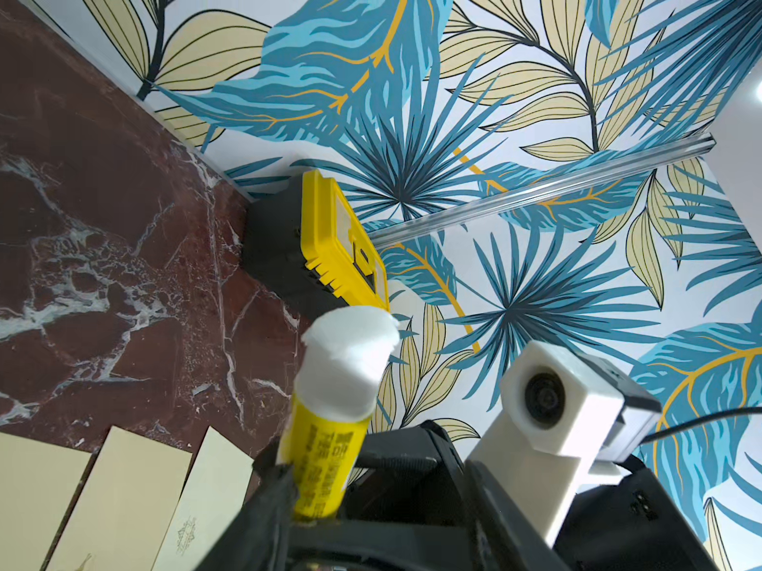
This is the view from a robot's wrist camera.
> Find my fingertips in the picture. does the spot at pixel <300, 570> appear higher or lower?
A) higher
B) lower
B)
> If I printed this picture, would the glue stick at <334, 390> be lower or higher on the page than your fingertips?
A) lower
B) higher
B)
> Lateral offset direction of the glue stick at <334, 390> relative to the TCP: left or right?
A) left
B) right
A)
